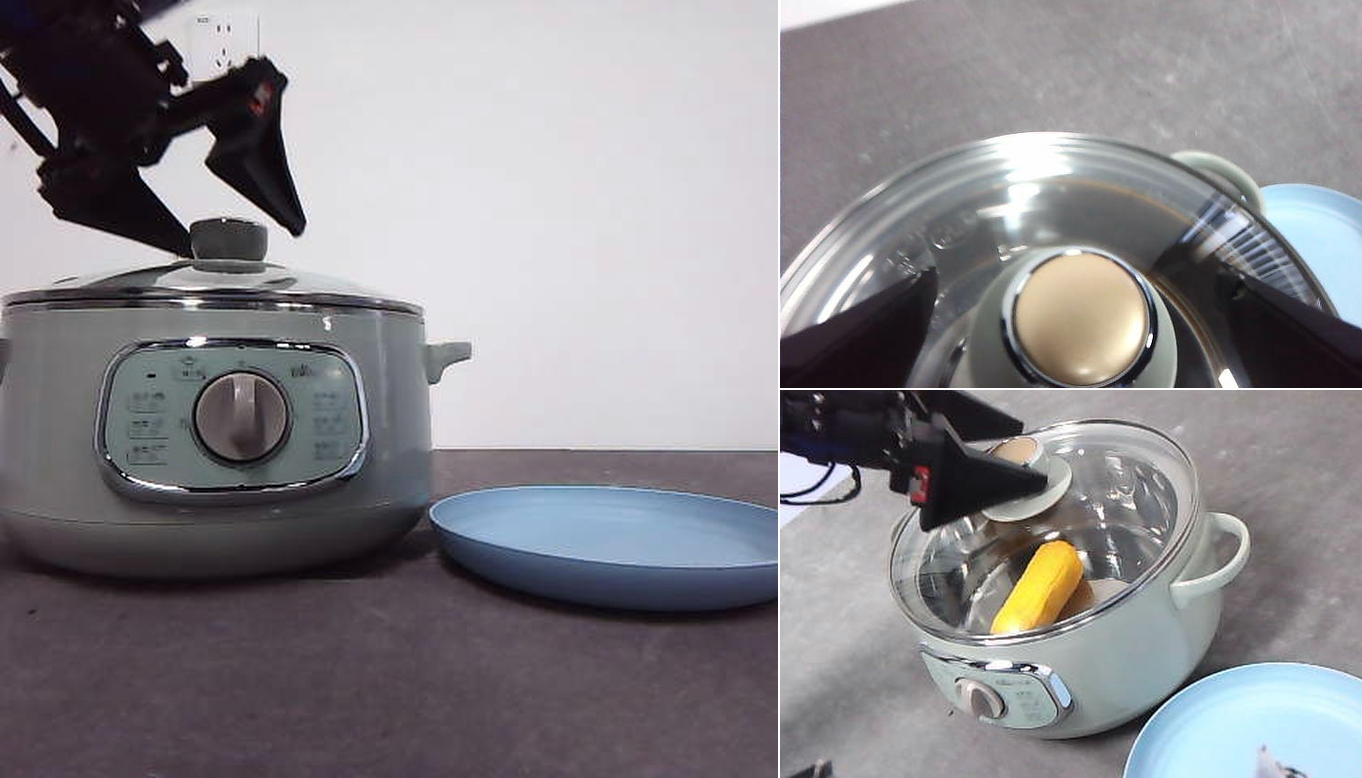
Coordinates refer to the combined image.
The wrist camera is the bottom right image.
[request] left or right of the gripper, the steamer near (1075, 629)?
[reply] right
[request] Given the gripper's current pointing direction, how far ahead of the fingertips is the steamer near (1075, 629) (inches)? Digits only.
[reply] 9.7
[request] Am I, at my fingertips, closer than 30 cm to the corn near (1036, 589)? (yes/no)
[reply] No.
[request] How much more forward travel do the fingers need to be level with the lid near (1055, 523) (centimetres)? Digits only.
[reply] 44.2
